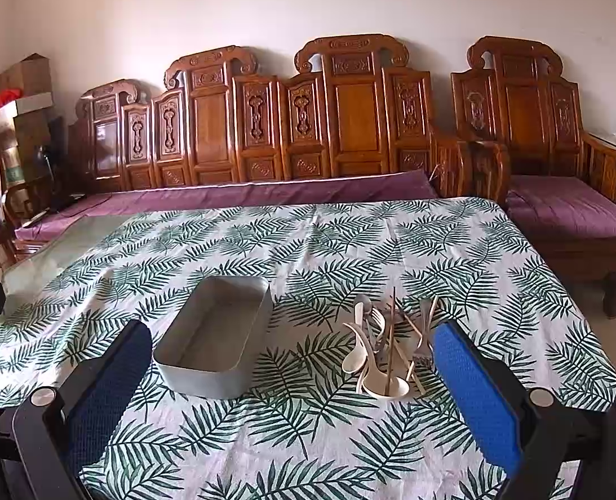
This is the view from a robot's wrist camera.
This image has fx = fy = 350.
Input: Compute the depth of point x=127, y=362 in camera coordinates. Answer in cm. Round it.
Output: 9 cm
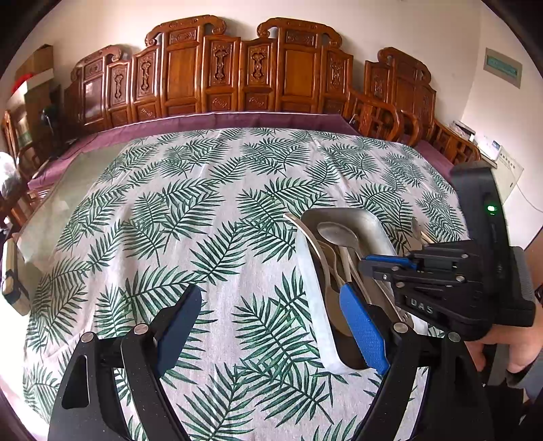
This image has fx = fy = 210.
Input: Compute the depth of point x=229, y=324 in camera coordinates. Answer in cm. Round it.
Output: 22 cm
